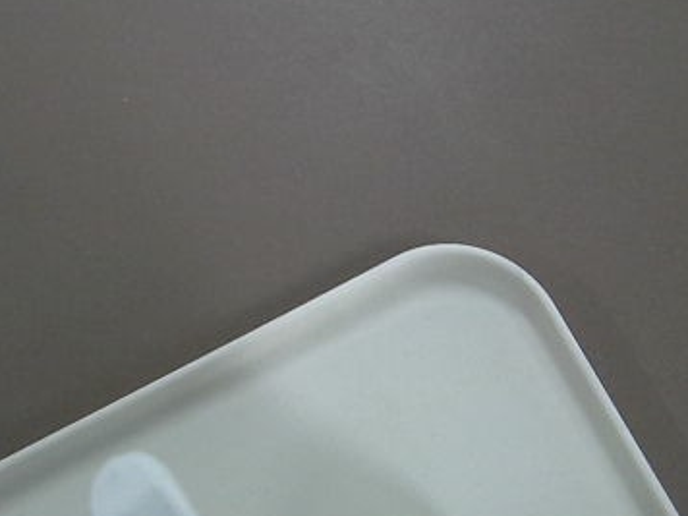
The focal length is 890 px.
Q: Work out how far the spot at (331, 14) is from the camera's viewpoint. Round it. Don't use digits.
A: Twelve inches
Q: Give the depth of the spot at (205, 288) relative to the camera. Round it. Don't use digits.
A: Eleven inches
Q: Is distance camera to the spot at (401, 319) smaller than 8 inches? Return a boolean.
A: False
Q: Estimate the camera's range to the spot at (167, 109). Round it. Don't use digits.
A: Twelve inches
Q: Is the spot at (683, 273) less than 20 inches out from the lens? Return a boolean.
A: True
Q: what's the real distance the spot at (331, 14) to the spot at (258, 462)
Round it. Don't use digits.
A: Six inches
